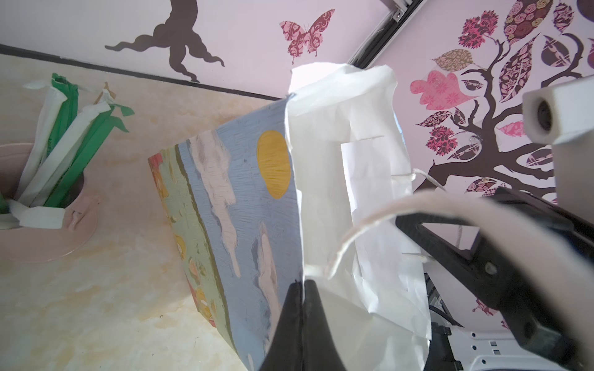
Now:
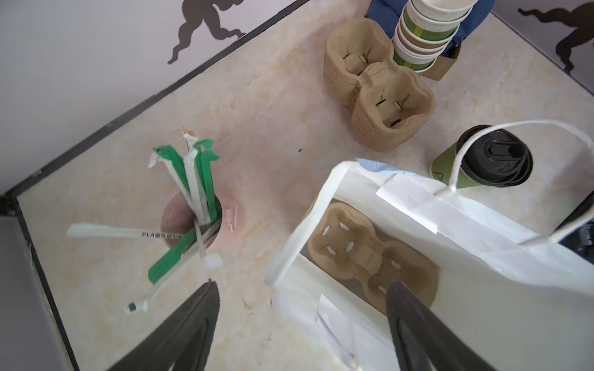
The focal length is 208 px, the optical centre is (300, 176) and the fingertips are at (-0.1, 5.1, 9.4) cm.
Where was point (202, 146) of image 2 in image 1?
[117, 108]
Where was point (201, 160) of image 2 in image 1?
[103, 122]
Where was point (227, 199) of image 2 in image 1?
[92, 189]
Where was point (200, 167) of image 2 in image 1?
[95, 128]
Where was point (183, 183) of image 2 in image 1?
[51, 135]
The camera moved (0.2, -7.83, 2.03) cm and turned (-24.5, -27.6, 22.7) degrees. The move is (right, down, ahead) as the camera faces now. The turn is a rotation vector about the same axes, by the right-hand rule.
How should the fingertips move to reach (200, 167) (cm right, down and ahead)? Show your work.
Match in image 1: (95, 128)
Lens distortion: small
Without the rotation = (95, 128) rotated by (24.5, 27.6, -22.7) degrees = (208, 107)
Disparity in y = 107 - 167 = -60 px
Pixels from centre = 107 - 176 = -69 px
Depth = (focal length * move down - pixels from centre * move ahead) / disparity = (208 * (-7.83) - (-69) * 2.03) / (-60) = (-1628.64 - (-140.07)) / (-60) = -1488.57 / (-60) = 24.8 cm
Right of the camera = (x - centre x) * depth / focal length = (200 - 300) * 24.8 / 208 = -11.9 cm
Down from the camera = (y - centre y) * depth / focal length = (167 - 176) * 24.8 / 208 = -1.1 cm
Offset = (right, down, depth) - fingertips = (-11.9, -1.1, 24.8) - (-0.1, 5.1, 9.4) = (-11.8, -6.2, 15.4) cm
If I closed now, would that point be between the fingertips? no
